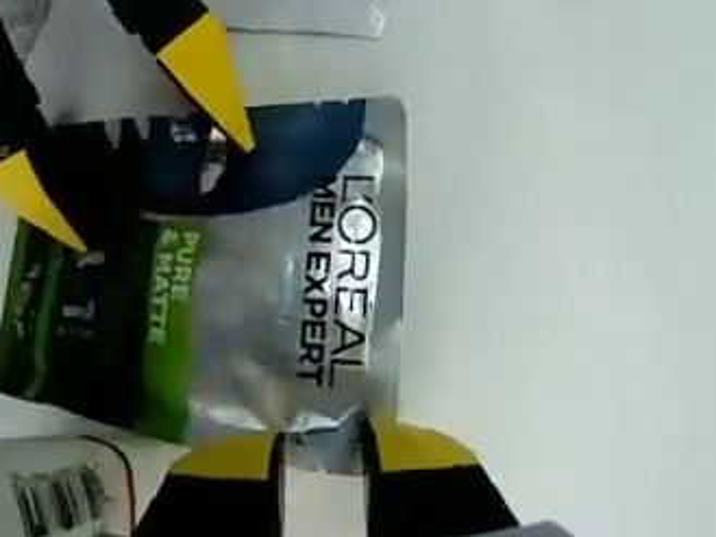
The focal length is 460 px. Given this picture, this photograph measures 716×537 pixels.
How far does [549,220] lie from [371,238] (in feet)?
0.181

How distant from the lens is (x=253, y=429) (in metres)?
0.130

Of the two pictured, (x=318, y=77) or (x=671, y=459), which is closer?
(x=671, y=459)

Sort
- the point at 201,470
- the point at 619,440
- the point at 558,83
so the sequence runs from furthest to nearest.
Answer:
the point at 558,83, the point at 619,440, the point at 201,470

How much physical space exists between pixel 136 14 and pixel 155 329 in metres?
0.097

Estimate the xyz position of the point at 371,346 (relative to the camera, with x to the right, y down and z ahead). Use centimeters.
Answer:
(0.4, 2.3, 13.1)

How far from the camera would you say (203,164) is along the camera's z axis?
0.148 metres

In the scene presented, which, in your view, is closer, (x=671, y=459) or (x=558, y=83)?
(x=671, y=459)

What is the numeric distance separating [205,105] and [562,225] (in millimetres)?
113

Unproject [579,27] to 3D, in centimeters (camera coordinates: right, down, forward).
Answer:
(8.6, -8.8, 14.1)

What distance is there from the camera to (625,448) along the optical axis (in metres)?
0.114

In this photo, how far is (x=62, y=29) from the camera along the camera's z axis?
18.3 cm

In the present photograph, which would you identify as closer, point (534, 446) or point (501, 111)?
point (534, 446)

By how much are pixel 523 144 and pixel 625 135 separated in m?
0.039

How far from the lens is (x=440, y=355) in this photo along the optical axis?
0.128 meters

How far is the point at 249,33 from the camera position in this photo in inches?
6.32

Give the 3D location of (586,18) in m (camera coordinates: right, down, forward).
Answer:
(0.090, -0.093, 0.141)

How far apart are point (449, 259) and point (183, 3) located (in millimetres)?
107

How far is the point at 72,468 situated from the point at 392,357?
9.0cm

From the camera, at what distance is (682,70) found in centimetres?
13.2

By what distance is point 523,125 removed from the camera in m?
0.137

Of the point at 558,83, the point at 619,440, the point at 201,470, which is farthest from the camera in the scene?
the point at 558,83

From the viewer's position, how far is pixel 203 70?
0.118 metres
